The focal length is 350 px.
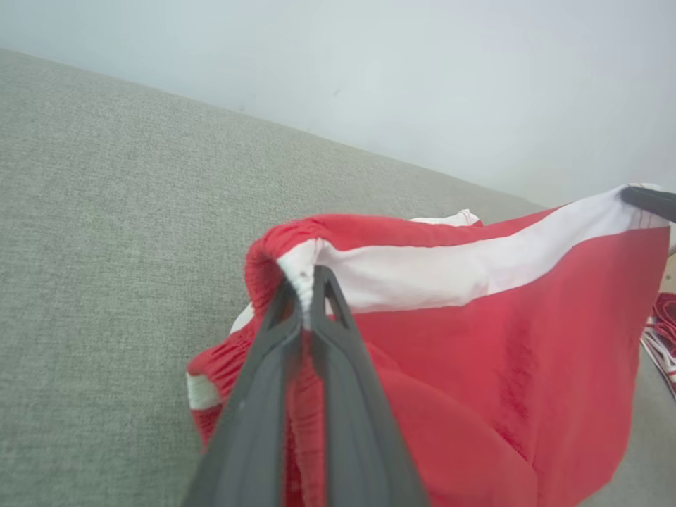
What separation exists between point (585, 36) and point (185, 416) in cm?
70.2

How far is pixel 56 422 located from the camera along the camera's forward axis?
0.349ft

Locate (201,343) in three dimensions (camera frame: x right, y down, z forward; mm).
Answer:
(-62, 41, 149)

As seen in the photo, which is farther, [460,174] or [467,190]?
[460,174]

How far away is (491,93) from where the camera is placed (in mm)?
564

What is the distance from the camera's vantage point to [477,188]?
1.586ft

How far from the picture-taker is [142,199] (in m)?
0.185

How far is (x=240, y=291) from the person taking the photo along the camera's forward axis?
0.176m

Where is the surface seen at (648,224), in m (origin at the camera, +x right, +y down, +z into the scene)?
(0.221, -0.021, 0.258)

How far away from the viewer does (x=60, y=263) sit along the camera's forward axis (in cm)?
14.0

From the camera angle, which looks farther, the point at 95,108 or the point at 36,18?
the point at 36,18

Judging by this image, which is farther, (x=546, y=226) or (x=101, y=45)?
(x=101, y=45)

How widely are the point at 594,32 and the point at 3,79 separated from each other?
713 millimetres

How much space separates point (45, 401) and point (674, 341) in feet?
1.774

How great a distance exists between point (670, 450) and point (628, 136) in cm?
64.5

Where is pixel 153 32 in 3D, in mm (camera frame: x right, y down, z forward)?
(-213, -259, 380)

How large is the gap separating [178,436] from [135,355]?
0.124ft

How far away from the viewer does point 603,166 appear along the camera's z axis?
760mm

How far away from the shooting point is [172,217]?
186 mm

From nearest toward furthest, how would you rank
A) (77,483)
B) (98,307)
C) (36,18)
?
(77,483)
(98,307)
(36,18)

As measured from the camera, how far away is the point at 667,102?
0.671 meters

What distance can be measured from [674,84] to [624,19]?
0.215 metres

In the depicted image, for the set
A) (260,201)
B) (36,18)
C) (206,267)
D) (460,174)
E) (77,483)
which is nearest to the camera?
(77,483)
